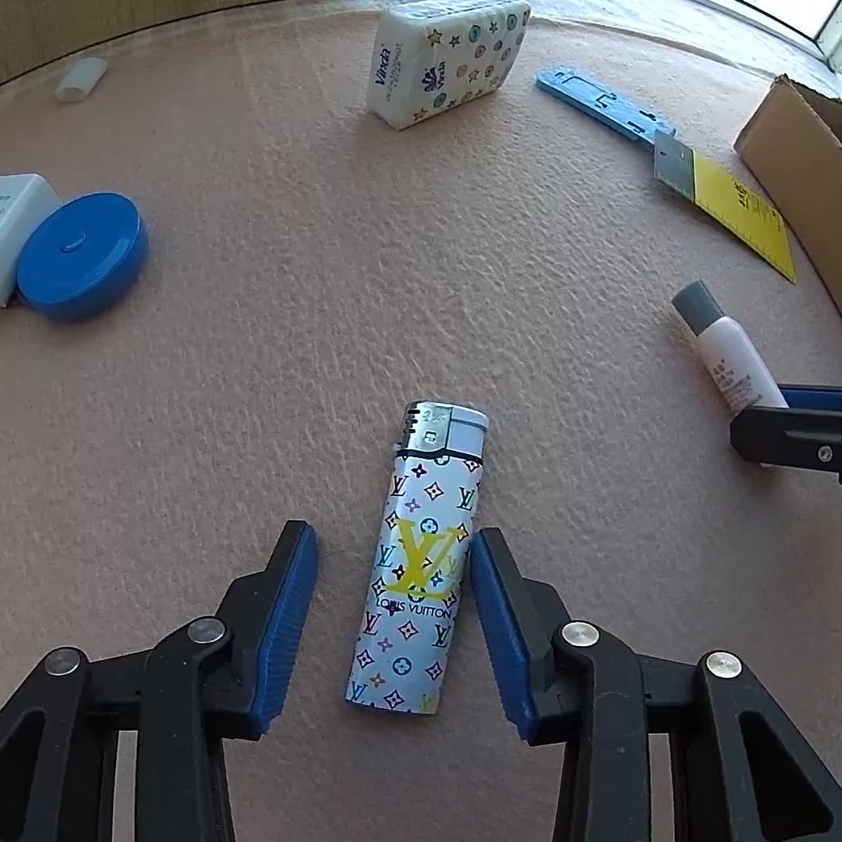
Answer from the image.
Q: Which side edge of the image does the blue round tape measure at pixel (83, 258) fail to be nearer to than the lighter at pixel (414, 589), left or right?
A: right
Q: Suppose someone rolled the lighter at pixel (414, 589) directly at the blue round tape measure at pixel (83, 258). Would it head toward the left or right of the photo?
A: left
